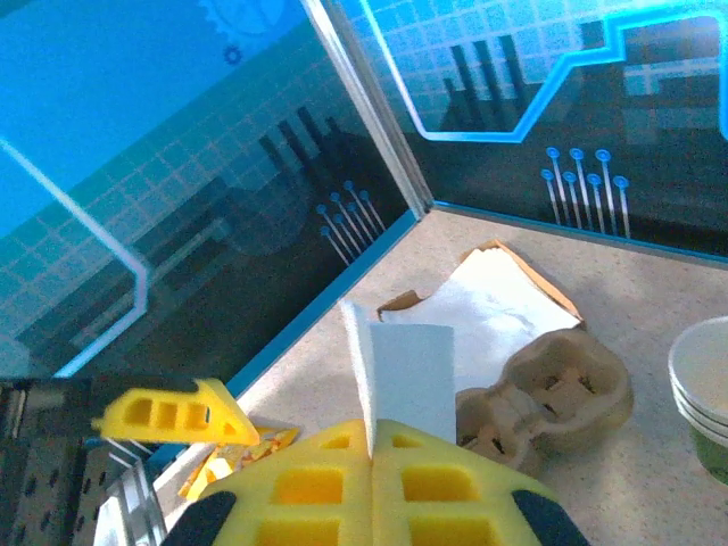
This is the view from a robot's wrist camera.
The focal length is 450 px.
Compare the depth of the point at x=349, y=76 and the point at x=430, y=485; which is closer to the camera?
The point at x=430, y=485
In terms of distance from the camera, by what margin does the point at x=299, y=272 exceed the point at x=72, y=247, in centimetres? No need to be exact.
23cm
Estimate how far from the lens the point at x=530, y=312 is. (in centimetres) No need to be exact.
56cm
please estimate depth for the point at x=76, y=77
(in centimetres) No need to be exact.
59cm
